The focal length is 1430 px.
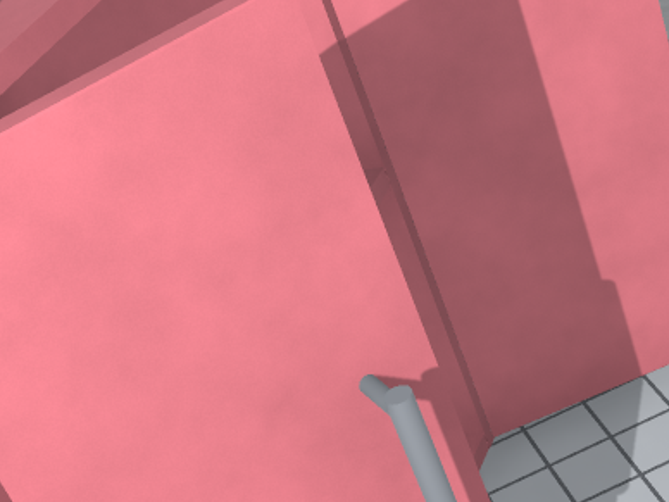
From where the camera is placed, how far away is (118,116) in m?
0.463

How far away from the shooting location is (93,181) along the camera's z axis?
46.6 cm

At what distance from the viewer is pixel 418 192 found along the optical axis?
2.585 feet

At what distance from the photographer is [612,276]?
83.7 centimetres

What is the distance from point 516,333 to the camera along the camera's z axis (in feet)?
2.762

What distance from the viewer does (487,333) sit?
0.838m

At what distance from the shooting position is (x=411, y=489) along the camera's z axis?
568mm

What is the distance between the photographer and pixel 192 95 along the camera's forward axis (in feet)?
1.550

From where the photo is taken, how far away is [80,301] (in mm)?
477
